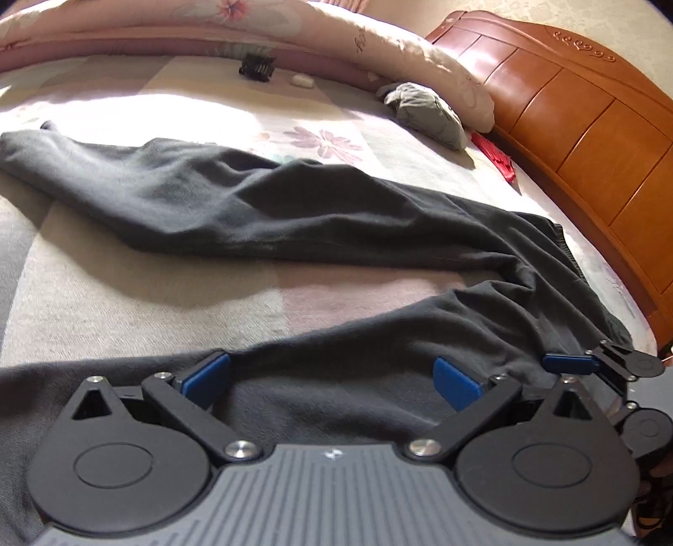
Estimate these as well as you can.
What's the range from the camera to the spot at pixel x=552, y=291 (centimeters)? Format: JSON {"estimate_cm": 29.8}
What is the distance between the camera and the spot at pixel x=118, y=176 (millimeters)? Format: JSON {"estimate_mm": 195}
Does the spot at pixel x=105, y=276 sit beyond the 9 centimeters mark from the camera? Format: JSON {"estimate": true}
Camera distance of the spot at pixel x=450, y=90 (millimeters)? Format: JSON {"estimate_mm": 775}
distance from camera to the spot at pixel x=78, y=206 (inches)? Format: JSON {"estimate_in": 6.0}
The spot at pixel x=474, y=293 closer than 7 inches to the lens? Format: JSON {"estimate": false}
